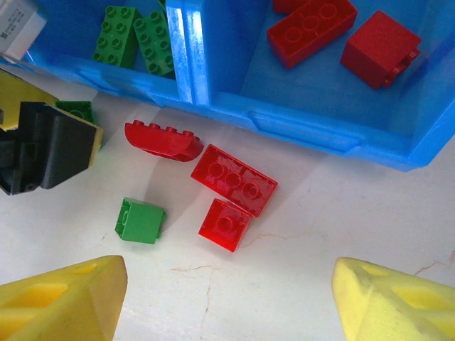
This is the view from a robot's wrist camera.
If the jaws kept going straight ahead, would they pass within 0.032 meters of the curved red brick near 162,139?

no

How much reach is still needed along the approach axis to get level with the long red brick near 233,179?

0.127 meters

the small red brick near 225,224 less than 0.073 meters from the end effector fingertips

no

Forward distance along the approach axis, fingertips to the green cube near 141,220?

0.118 meters

Is the green cube near 141,220 positioned to the left or right of the gripper in this frame?

left

Tell me how far into the scene the curved red brick near 162,139 sits, measured from the camera.

0.229 meters

Q: lateral offset of the long red brick near 233,179 from the end effector's fingertips.

0.003 meters to the right

